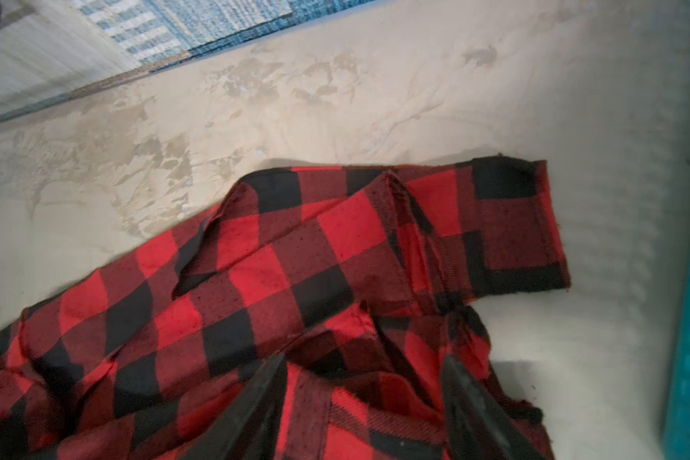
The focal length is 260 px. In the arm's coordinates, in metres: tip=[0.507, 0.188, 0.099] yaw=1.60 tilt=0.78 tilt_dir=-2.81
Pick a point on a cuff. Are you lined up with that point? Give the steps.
Cuff: at (518, 227)
Going straight down, the gripper lands at: (387, 350)
Offset right in the image: about 0.076 m
Offset up in the image: about 0.062 m
Image right, in the arm's axes = (cos(yaw), sin(yaw)) = (cos(1.60), sin(1.60)) = (-0.029, 1.000)
Image up, in the arm's axes = (-sin(yaw), cos(yaw)) = (-1.000, -0.029)
Move = offset right * image right + offset up * image up = 0.076 * (-0.029, 1.000) + 0.062 * (-1.000, -0.029) = (-0.064, 0.074) m
New position = tip + move = (0.507, 0.188) + (-0.064, 0.074) = (0.443, 0.262) m
Length of the move = sqrt((-0.064)^2 + 0.074^2) = 0.098 m
Lined up (within 0.02 m)? 0.098 >= 0.02, so no
